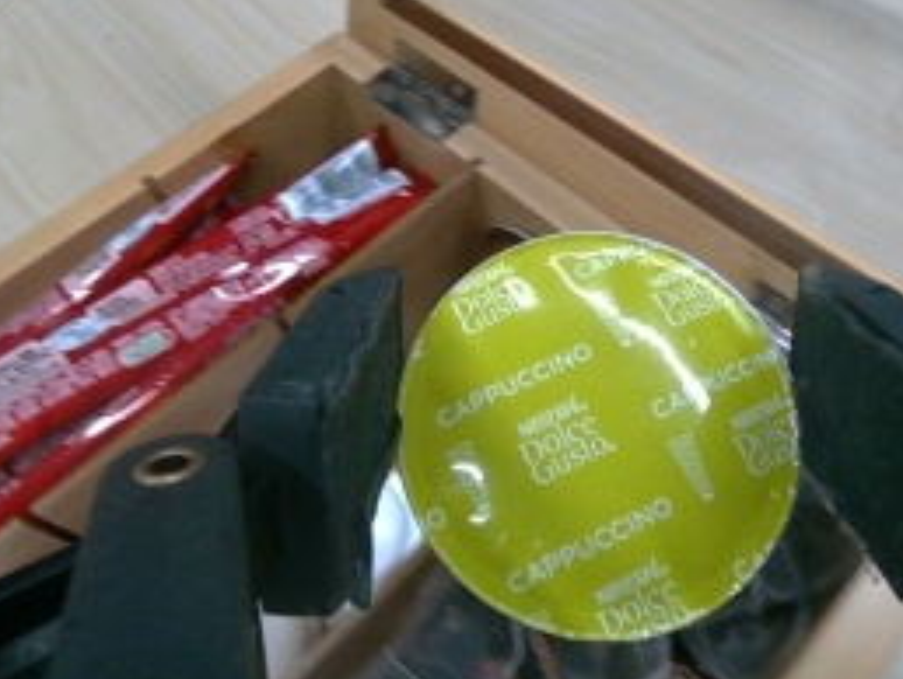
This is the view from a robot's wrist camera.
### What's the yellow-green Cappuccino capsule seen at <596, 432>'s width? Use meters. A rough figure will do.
0.05 m

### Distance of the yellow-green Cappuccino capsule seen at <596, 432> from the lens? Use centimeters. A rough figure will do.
8 cm

